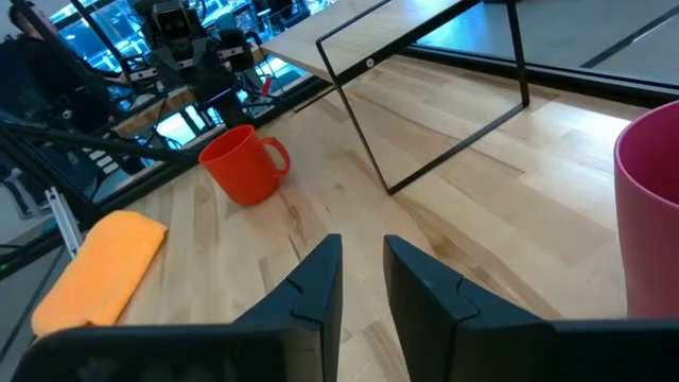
How far in front of the end effector tip, along its axis, is the orange cup near (x=234, y=158)? Roughly is fine. 344 mm
If the end effector travels 500 mm straight along where it's pointed, does it stop short of the black frame rail near (x=376, y=58)? no
Is the black frame rail near (x=376, y=58) rightward of where the gripper currently is? yes
Sideways distance, fingertips to the orange cup near (x=234, y=158)? Roughly is fine. left 147 mm
